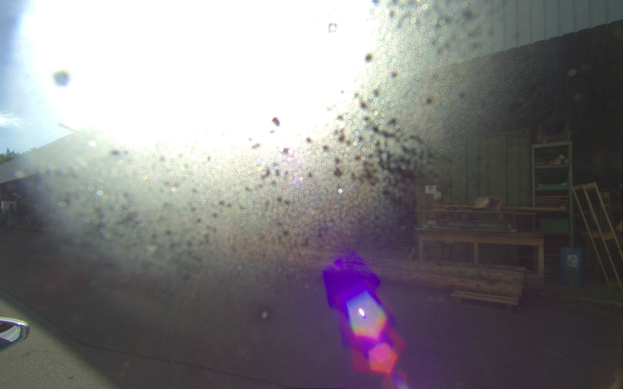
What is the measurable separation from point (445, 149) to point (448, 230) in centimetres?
232

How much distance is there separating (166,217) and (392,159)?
13.7 m

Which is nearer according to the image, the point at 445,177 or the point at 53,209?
the point at 445,177

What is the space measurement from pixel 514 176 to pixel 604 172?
1275 centimetres

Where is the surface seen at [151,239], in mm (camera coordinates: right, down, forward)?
(-7086, 1639, 14075)

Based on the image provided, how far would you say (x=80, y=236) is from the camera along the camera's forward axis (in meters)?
15.3

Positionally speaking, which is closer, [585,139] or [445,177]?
[445,177]

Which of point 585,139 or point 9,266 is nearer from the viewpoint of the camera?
point 9,266

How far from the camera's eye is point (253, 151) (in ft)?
64.3

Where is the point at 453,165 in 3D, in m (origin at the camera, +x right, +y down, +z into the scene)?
(3.39, -0.81, 7.65)

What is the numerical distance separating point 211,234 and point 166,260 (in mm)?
2996

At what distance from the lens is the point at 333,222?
9391 mm

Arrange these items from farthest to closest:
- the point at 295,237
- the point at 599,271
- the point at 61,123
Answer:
the point at 61,123 > the point at 295,237 > the point at 599,271

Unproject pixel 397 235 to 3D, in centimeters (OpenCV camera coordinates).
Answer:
(254, 100, 953)

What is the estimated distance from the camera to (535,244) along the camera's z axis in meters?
5.55

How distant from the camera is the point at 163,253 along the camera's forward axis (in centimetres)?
997

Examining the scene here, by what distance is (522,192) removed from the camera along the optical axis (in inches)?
267

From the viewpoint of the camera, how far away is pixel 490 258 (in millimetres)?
7139

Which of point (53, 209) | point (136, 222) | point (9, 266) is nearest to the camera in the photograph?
point (9, 266)

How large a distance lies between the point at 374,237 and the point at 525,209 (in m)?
5.22

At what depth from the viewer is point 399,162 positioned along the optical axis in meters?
21.3

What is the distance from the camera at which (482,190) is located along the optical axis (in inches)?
285

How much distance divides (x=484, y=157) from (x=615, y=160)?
42.7 feet
